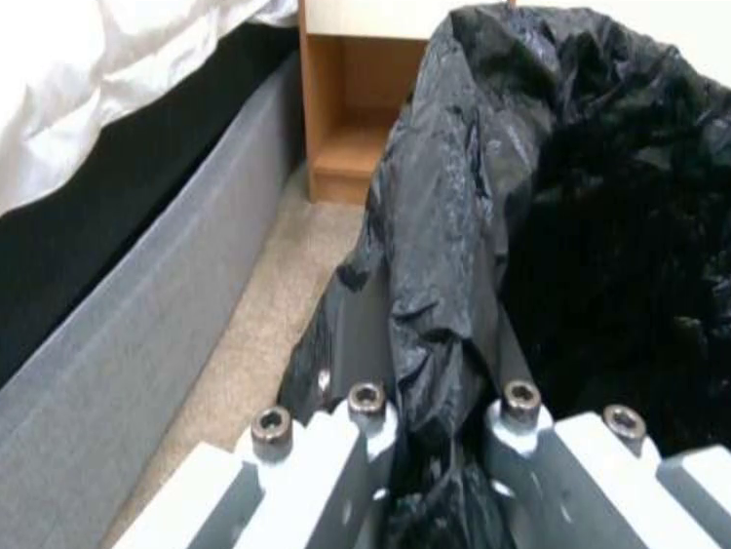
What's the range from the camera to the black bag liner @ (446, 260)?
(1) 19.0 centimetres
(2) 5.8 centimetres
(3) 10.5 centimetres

(3) 10.5 centimetres

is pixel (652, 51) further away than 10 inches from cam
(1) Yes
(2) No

(2) No

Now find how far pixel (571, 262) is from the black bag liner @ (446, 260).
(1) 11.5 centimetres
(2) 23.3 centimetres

(1) 11.5 centimetres

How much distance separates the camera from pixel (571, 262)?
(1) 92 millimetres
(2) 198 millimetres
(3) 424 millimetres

(2) 198 millimetres

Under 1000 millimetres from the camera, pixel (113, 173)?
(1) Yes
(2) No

(1) Yes

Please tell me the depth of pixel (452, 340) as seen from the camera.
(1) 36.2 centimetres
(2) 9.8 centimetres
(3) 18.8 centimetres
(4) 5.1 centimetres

(2) 9.8 centimetres

